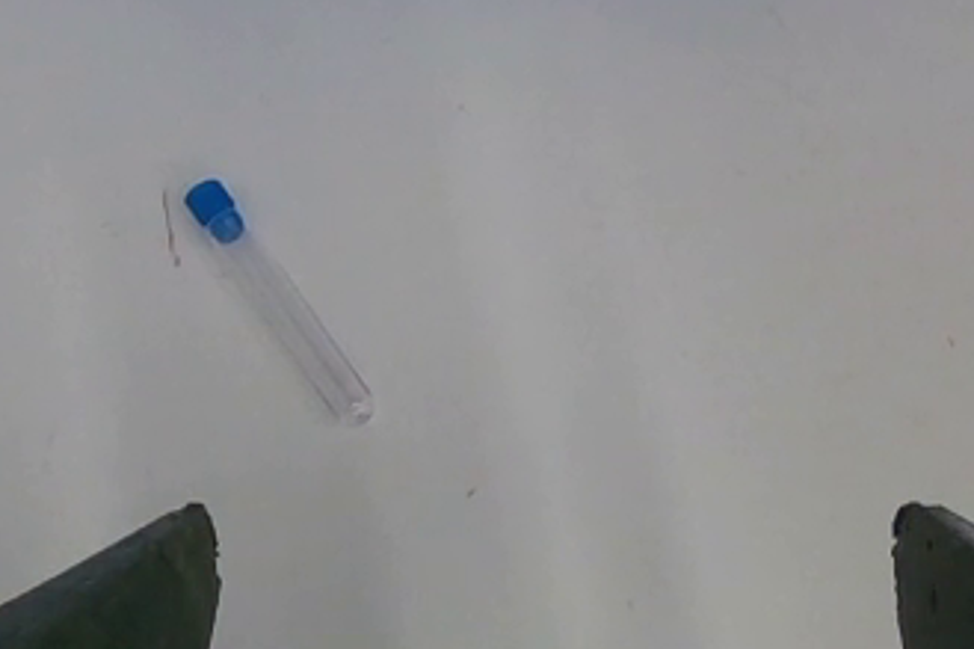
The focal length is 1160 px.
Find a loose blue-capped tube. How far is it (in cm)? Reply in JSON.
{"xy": [282, 303], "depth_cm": 34.7}
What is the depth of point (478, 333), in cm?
34.7
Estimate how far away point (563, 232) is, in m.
0.356
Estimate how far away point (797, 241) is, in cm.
35.8
